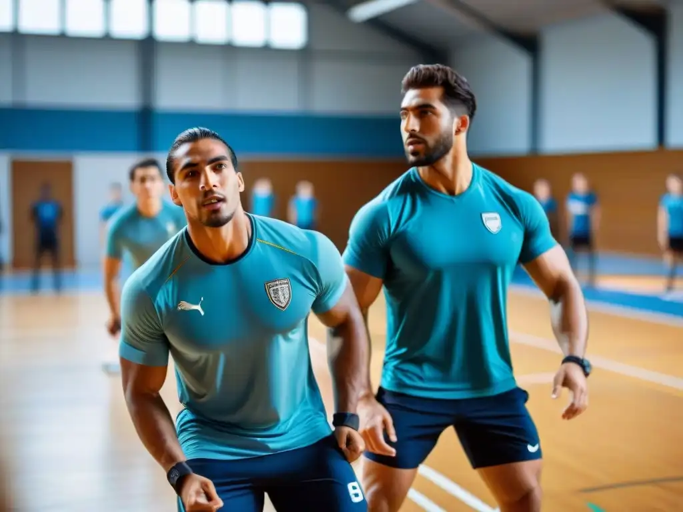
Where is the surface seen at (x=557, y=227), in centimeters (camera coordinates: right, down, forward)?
(612, -82, 2681)

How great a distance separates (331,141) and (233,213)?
2616 cm

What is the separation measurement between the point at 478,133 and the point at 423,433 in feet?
85.6

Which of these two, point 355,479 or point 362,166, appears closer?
point 355,479

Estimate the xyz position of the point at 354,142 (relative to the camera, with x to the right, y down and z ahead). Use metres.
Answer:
(0.40, -3.51, 29.23)

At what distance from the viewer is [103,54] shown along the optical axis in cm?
2652

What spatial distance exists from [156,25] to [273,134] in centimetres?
456

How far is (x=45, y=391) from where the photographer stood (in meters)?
9.61

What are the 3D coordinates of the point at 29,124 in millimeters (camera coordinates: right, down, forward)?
(-8526, -3594, 25812)

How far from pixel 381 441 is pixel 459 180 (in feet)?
3.78

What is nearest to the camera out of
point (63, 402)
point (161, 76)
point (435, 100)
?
point (435, 100)

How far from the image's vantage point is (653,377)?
9.78 m

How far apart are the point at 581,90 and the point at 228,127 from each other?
399 inches

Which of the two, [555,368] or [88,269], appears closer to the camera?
[555,368]

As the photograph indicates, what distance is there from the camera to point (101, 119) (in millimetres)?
26516

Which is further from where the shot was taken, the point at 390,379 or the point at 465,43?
the point at 465,43

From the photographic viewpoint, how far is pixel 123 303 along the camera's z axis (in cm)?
307

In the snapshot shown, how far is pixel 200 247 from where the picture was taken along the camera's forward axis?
10.2 ft

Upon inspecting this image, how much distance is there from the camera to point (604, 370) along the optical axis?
1018 centimetres

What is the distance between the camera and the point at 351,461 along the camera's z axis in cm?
316

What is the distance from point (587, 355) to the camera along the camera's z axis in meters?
11.0

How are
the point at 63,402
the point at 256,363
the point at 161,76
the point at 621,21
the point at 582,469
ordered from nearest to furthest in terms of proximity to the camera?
the point at 256,363 < the point at 582,469 < the point at 63,402 < the point at 621,21 < the point at 161,76

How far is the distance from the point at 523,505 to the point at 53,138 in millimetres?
24283
